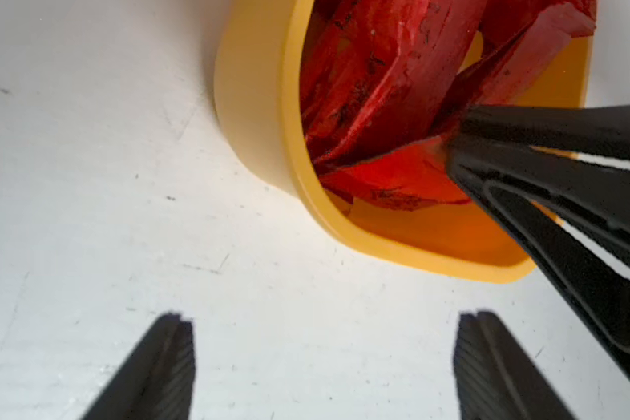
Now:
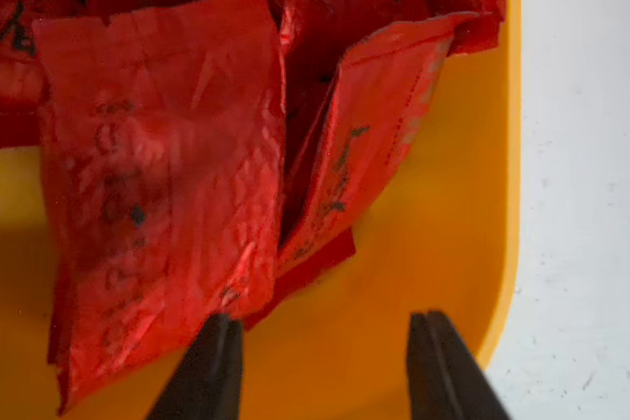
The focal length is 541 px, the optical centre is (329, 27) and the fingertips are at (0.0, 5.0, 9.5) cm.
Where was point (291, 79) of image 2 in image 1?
[488, 5]
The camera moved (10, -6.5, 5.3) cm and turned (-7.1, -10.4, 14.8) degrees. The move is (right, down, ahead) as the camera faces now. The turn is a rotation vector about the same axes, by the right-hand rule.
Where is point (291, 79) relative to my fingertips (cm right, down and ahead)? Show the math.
Same point in image 1: (488, 5)
Lens distortion: small
With the camera's turn undone = (488, 5) rotated by (7.1, 10.4, -14.8) degrees = (584, -124)
Parallax in x = 584 - 291 = 293 px
Pixels from centre = 584 - 329 = 255 px
Depth = (focal length * move right - pixels from centre * move ahead) / parallax = (541 * 10 - 255 * 5.3) / 293 = (5410 - 1351.5) / 293 = 4058.5 / 293 = 13.9 cm
Right of the camera = (x - centre x) * depth / focal length = (291 - 329) * 13.9 / 541 = -1.0 cm
Down from the camera = (y - centre y) * depth / focal length = (79 - 27) * 13.9 / 541 = 1.3 cm
Offset = (right, down, depth) - fingertips = (-1.0, 1.3, 13.9) - (0.0, 5.0, 9.5) = (-1.0, -3.7, 4.4) cm
Between the fingers? no
